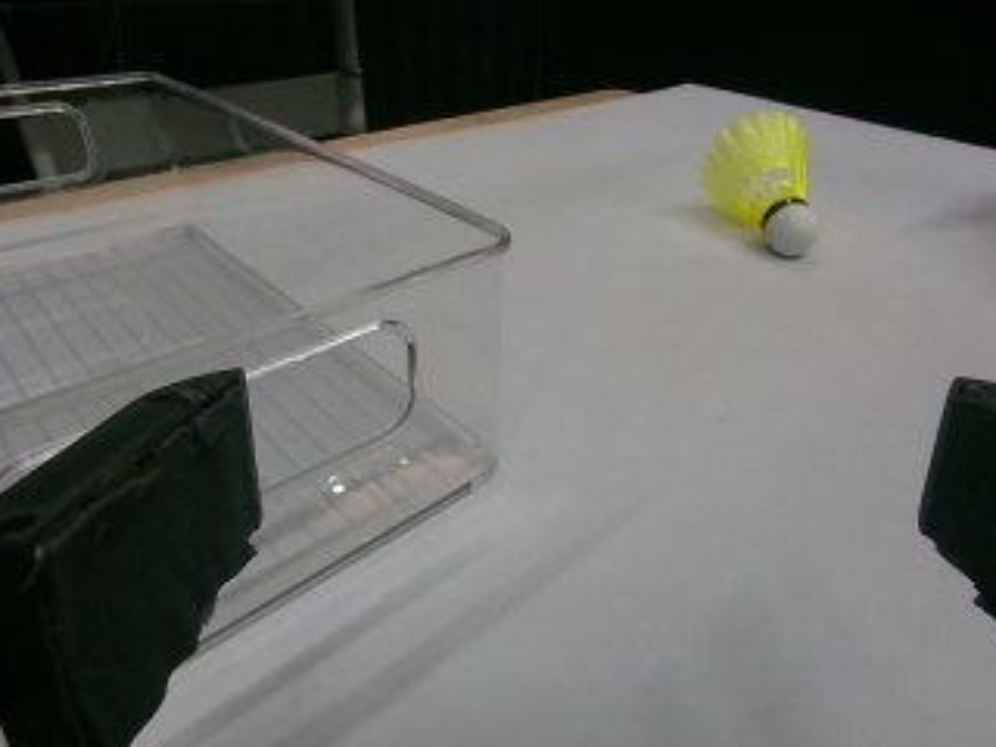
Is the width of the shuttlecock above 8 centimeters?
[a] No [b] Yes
a
